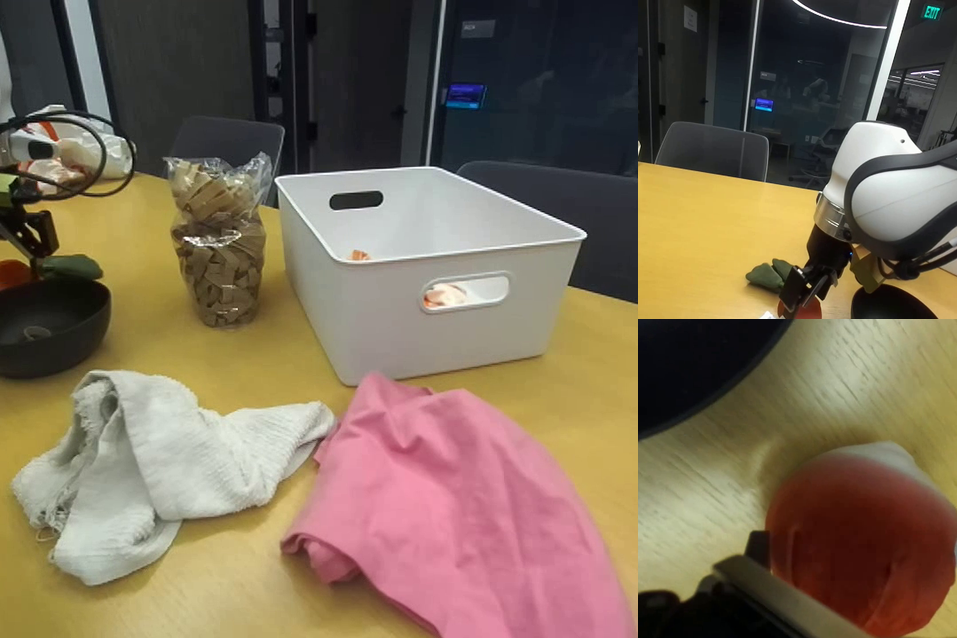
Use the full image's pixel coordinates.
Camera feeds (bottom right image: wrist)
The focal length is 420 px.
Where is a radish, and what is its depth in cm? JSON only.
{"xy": [860, 519], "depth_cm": 14.5}
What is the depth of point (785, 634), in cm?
8.7
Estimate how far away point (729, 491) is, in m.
0.199
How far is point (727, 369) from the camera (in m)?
0.121
